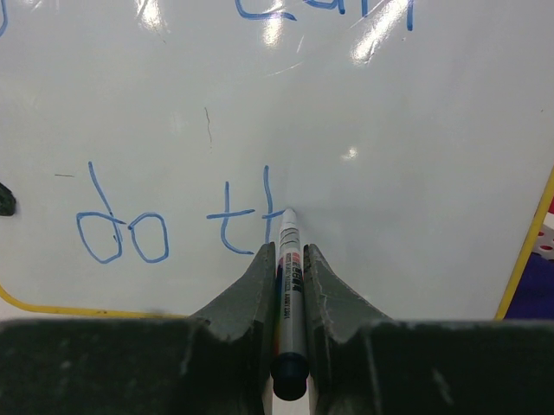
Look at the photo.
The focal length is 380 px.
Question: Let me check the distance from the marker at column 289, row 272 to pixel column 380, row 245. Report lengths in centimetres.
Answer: 11.9 centimetres

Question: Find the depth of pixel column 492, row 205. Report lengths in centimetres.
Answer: 21.0 centimetres

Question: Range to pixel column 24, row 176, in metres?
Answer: 0.228 metres

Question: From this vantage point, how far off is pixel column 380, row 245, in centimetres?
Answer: 22.8 centimetres

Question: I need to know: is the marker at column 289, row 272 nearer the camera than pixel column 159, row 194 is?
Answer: yes

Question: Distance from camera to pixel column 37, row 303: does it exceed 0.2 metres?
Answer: yes

